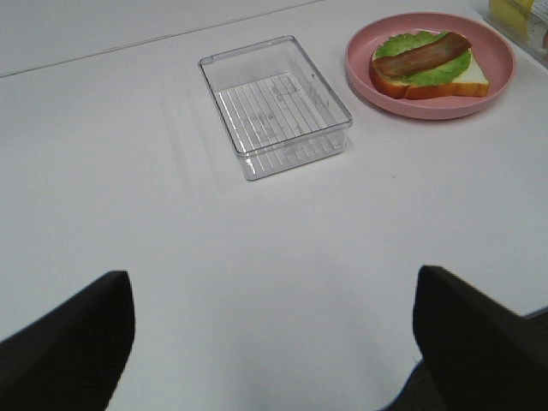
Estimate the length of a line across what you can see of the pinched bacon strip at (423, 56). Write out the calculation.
Physical size ≈ 12.4 cm
Endpoints: (381, 72), (467, 40)
Apparent size = √((467 − 381)² + (72 − 40)²) = 92 px
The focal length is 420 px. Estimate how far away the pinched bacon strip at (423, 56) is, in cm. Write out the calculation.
Depth = focal length × physical size / apparent size = 420 × 12.4 / 92 = 56.6 cm
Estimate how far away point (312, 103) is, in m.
0.550
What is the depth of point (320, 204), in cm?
44.6
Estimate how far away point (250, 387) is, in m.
0.334
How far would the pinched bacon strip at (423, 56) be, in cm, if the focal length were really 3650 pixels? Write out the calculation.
Depth = focal length × physical size / apparent size = 3650 × 12.4 / 92 = 492.0 cm
